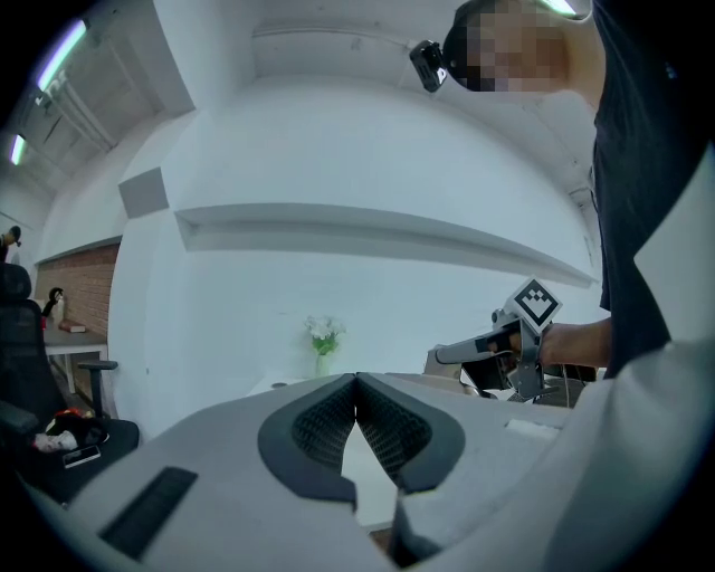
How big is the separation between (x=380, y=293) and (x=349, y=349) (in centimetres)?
30.1

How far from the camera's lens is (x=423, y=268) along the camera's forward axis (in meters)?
0.86

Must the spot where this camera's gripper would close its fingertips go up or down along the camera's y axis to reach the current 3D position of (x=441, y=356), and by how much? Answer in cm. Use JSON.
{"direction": "down", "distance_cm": 5.3}

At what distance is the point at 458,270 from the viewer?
90.1cm

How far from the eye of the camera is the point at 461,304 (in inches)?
34.35

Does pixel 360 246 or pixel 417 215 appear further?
pixel 360 246

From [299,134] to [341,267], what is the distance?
2.562ft

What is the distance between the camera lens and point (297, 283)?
0.75 m

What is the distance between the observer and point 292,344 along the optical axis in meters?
0.71

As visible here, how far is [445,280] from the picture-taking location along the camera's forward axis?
0.87 meters

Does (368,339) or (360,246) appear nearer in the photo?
(368,339)

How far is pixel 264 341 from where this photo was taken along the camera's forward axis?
688 mm

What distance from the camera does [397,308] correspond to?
31.72 inches

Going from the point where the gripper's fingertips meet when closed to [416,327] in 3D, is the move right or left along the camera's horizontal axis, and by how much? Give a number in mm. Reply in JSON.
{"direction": "right", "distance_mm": 287}

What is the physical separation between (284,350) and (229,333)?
28.0cm

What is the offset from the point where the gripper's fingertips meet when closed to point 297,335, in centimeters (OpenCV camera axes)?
(-27.5, 16.6, 60.7)

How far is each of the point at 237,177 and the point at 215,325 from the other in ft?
2.37

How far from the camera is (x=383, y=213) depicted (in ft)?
2.37

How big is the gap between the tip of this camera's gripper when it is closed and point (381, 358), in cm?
71.8

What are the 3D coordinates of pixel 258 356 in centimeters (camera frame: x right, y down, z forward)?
(-44.9, 32.0, 67.3)

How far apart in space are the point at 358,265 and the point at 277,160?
66.2 centimetres

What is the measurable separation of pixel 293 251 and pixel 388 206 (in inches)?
19.27

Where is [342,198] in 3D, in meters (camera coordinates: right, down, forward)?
(-0.065, -0.384, 0.678)

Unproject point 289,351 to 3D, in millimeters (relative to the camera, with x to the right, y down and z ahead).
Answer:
(-302, 290, 700)
